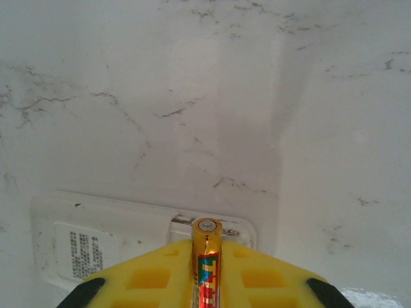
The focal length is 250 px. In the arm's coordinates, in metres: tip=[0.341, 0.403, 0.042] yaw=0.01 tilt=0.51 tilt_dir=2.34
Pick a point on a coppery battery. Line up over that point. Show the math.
Coppery battery: at (206, 257)
Spot straight below the gripper: (206, 253)
Gap right in the image ≈ 0.004 m
Gap up in the image ≈ 0.003 m
Image right, in the arm's axes = (cos(yaw), sin(yaw)) = (cos(0.01), sin(0.01)) = (1.000, 0.010)
Image up, in the arm's axes = (-sin(yaw), cos(yaw)) = (-0.010, 1.000)
Move = gap right * image right + gap up * image up = 0.004 * (1.000, 0.010) + 0.003 * (-0.010, 1.000) = (0.004, 0.003) m
New position = tip + move = (0.341, 0.403) + (0.004, 0.003) = (0.345, 0.406) m
Length of the move = sqrt(0.004^2 + 0.003^2) = 0.005 m
Already lined up (within 0.02 m)? 0.005 < 0.02, so yes
